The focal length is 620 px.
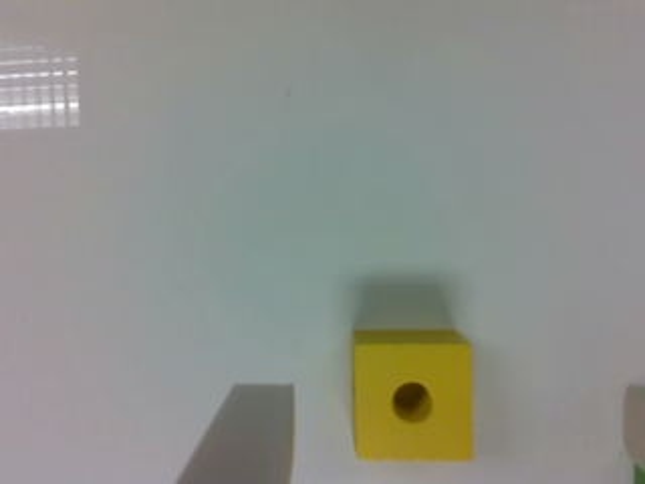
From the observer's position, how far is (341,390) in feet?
0.966

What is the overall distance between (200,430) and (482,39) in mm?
227

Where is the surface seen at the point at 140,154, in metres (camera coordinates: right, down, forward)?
(-0.086, -0.041, 0.292)

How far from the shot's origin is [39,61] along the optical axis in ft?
0.954

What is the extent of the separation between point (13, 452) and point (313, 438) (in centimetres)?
14.4

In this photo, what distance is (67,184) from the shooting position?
293 mm

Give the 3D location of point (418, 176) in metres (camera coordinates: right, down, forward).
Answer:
(0.044, -0.030, 0.291)

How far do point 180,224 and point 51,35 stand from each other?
106 mm

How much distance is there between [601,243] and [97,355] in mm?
243

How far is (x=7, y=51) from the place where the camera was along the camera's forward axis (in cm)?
29.1

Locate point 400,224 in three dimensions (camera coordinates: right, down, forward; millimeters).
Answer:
(36, -7, 292)

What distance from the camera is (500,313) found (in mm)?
292

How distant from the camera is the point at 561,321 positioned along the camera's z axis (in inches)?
11.50

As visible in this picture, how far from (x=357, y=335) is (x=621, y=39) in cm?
18.3

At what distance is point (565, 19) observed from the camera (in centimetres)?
28.8

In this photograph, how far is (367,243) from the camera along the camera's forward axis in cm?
29.2

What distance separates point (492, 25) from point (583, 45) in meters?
0.043

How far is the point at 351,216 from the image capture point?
0.957ft
